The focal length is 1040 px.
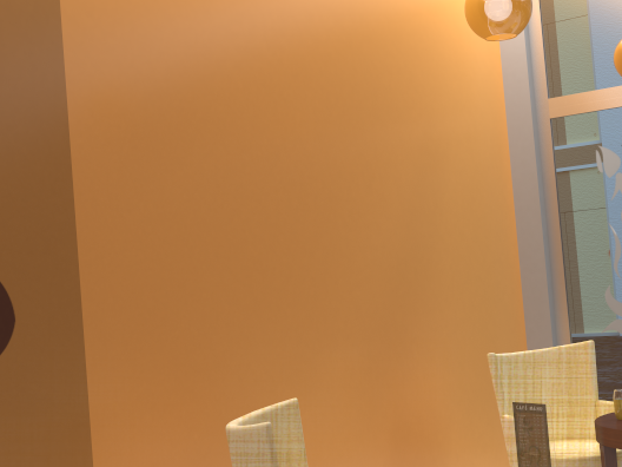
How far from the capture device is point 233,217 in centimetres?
505

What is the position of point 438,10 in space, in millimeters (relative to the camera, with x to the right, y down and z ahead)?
(842, -1470, 6853)

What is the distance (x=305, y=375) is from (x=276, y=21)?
1841 millimetres

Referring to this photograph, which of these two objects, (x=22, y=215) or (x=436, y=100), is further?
(x=436, y=100)

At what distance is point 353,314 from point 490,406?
1653mm

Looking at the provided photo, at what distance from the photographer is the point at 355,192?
19.3 feet

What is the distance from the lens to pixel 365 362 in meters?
5.81

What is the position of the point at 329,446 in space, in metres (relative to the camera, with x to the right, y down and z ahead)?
(0.10, 1.11, 5.48)

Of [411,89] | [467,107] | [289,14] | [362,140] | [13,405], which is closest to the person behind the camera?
[13,405]

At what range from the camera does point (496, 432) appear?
22.8 feet

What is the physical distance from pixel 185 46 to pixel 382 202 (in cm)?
172

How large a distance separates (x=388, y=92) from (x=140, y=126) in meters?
2.08

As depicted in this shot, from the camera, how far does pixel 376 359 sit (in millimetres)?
5903

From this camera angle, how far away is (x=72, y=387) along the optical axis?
4.18 metres

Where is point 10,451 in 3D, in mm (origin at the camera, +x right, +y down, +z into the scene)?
(-1121, 810, 3928)

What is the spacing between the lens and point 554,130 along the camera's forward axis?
7.37 m

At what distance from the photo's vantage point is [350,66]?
19.6 ft

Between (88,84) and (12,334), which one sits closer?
(12,334)

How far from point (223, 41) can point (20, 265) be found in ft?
5.41

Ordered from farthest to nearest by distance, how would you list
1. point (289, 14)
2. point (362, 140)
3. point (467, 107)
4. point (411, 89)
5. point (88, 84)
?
point (467, 107) → point (411, 89) → point (362, 140) → point (289, 14) → point (88, 84)

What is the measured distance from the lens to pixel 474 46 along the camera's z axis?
720 centimetres

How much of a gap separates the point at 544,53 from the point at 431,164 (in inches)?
58.3

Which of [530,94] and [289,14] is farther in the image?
[530,94]
